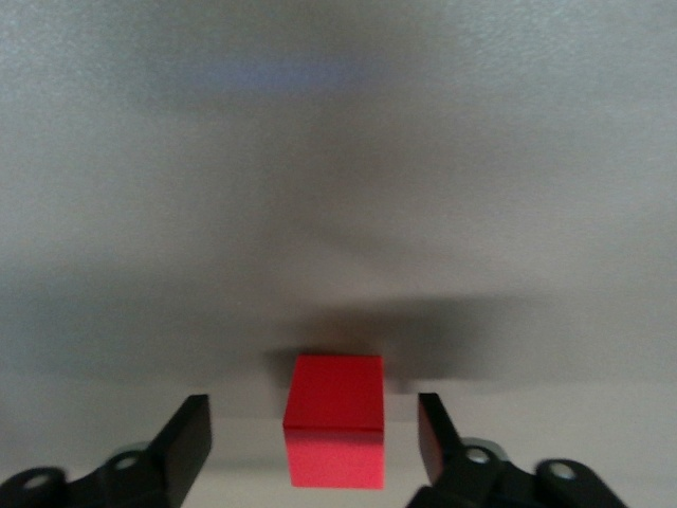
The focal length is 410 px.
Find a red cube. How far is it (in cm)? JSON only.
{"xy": [334, 402], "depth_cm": 14.4}
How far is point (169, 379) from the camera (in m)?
0.18
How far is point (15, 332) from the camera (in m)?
0.17
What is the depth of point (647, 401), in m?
0.16
